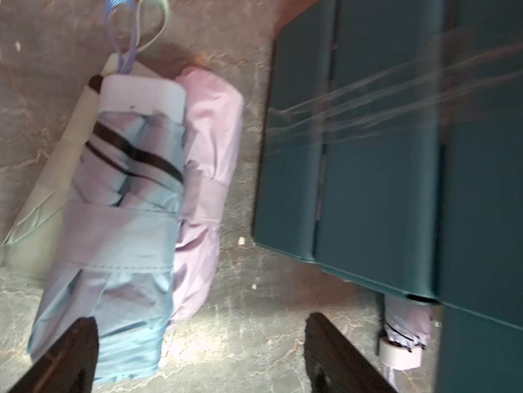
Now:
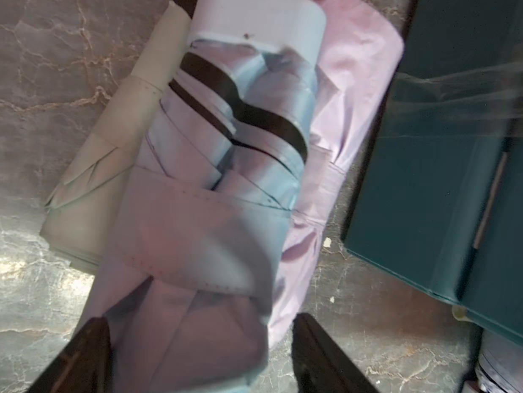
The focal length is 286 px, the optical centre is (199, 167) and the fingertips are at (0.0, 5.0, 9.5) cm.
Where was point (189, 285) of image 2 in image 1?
[106, 270]
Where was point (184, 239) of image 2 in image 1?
[100, 240]
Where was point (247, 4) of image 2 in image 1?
[130, 87]
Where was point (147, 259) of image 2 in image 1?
[77, 259]
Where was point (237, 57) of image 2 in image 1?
[127, 121]
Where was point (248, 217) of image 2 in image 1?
[142, 219]
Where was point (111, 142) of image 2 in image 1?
[51, 188]
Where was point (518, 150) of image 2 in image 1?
[328, 151]
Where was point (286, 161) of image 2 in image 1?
[161, 181]
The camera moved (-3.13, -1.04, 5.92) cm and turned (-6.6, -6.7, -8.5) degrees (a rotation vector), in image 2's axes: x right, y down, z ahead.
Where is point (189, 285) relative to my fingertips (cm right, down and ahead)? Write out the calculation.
In image 1: (106, 270)
Lens distortion: small
Without the rotation = (106, 270) rotated by (6.6, 6.7, 8.5) degrees = (133, 220)
Parallax in y = 220 − 285 = -65 px
Pixels from centre = 220 − 167 = 53 px
Depth = (focal length × move down − pixels from centre × move ahead) ÷ parallax = (286 × (-1.04) − 53 × 5.92) ÷ (-65) = (-297.44 − 313.76) ÷ (-65) = -611.2 ÷ (-65) = 9.4 cm
Right of the camera ≈ -0.3 cm
Down from the camera ≈ 3.6 cm
Offset = (right, down, depth) − fingertips = (-0.3, 3.6, 9.4) − (0.0, 5.0, 9.5) = (-0.3, -1.4, -0.1) cm
If I closed now, would that point be between the fingertips? maybe
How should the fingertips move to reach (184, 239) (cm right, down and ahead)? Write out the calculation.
In image 1: (100, 240)
Lens distortion: small
Without the rotation = (100, 240) rotated by (6.6, 6.7, 8.5) degrees = (131, 192)
Parallax in x = 131 − 184 = -53 px
Pixels from centre = 131 − 199 = -68 px
Depth = (focal length × move right − pixels from centre × move ahead) ÷ parallax = (286 × (-3.13) − (-68) × 5.92) ÷ (-53) = (-895.18 − (-402.56)) ÷ (-53) = -492.62 ÷ (-53) = 9.3 cm
Right of the camera = (x − centre x) × depth ÷ focal length = (184 − 199) × 9.3 ÷ 286 = -0.5 cm
Down from the camera = (y − centre y) × depth ÷ focal length = (239 − 167) × 9.3 ÷ 286 = 2.3 cm
Offset = (right, down, depth) − fingertips = (-0.5, 2.3, 9.3) − (0.0, 5.0, 9.5) = (-0.5, -2.7, -0.2) cm
If I closed now, would that point be between the fingertips? no
